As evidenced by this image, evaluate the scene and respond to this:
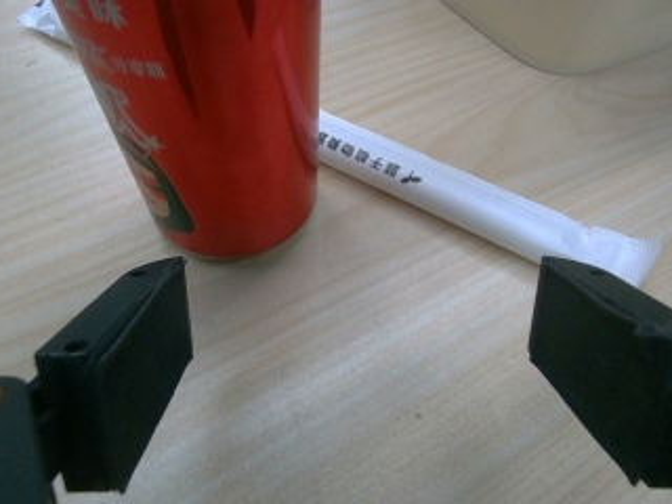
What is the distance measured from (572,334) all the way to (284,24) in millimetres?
82

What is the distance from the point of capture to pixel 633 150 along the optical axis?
0.186 m

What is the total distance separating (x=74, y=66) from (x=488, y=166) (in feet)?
0.608

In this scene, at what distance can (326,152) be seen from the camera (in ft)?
0.542

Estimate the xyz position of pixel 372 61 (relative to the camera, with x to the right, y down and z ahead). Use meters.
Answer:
(0.017, -0.088, 0.211)

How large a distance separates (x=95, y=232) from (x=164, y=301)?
8.6 cm

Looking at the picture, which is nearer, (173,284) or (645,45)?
(173,284)

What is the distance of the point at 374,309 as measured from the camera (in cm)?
14.1

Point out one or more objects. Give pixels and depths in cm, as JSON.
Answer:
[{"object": "white paper-wrapped straw", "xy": [481, 198], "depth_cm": 15.3}, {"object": "red soda can", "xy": [202, 116], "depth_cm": 9.9}]

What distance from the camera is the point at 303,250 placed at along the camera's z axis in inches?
5.97

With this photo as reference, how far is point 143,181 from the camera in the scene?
0.400ft

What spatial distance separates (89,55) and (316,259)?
0.278 feet

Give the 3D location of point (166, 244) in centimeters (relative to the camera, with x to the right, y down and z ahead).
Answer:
(-5.6, -0.2, 15.1)

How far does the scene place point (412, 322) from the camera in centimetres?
13.9

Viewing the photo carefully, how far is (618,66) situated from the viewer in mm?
217

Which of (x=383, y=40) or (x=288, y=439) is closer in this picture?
(x=288, y=439)

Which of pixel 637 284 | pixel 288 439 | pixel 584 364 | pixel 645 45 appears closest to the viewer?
pixel 584 364

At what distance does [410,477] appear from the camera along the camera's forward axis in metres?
0.115
